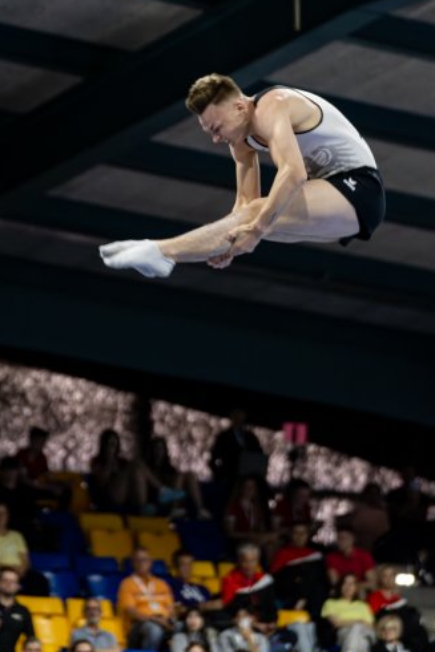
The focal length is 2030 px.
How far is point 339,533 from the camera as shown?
18.6m

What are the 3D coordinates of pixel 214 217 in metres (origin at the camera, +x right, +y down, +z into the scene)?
(-0.03, -1.03, 19.13)

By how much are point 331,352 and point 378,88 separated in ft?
21.6

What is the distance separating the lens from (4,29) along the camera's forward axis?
15460mm

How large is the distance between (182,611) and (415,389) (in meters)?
7.32

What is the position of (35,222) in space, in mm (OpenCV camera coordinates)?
(-1703, -970, 18982)

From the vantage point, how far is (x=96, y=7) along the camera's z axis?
15011 millimetres

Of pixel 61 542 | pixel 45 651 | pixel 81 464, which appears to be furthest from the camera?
pixel 81 464

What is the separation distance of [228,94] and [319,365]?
14618 mm

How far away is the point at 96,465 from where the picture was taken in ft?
63.5

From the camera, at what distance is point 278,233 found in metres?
8.08

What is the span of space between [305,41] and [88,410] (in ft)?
27.1

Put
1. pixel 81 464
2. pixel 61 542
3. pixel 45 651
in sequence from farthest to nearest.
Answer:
1. pixel 81 464
2. pixel 61 542
3. pixel 45 651

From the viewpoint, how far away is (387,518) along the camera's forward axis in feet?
68.3

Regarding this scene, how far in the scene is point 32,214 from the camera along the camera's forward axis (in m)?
18.9

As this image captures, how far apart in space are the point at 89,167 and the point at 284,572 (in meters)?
3.91

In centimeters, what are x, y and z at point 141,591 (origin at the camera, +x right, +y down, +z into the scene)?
(-59, 207, 1591)

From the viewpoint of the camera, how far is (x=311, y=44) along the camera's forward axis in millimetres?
14117

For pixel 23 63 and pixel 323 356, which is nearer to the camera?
pixel 23 63

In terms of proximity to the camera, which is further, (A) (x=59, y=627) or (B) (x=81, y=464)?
(B) (x=81, y=464)

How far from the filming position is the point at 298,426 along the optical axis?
2216 centimetres

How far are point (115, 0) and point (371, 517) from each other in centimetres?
725
